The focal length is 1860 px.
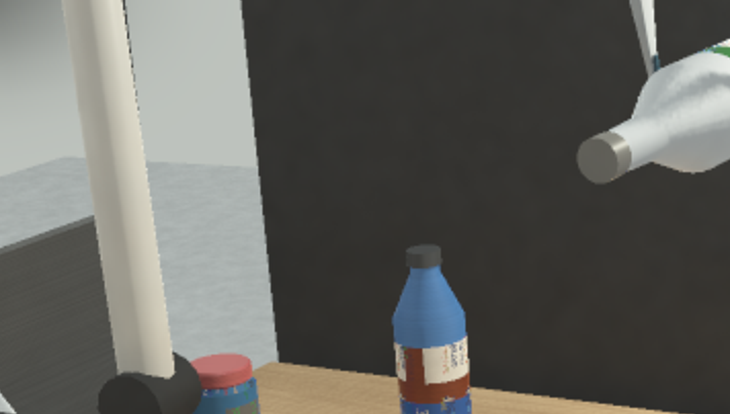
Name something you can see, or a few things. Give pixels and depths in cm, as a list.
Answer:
- bottle (433, 367): 159.6 cm

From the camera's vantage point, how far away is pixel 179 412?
5.064ft

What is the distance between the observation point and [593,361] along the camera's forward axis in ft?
5.875

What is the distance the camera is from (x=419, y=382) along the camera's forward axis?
160.2cm

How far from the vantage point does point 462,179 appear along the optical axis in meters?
1.826

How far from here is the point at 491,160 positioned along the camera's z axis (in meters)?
1.803
